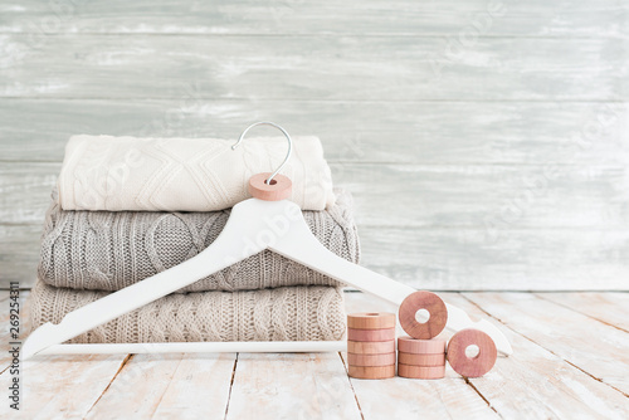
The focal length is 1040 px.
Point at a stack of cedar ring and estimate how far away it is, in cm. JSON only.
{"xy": [422, 337], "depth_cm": 91.2}
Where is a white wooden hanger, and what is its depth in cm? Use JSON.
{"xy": [229, 250], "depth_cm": 93.9}
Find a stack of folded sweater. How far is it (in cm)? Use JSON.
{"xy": [179, 221], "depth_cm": 98.6}
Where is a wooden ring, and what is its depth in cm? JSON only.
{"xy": [430, 307], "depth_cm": 91.0}
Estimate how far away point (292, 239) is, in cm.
94.9
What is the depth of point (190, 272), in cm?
93.2
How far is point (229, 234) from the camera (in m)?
0.943
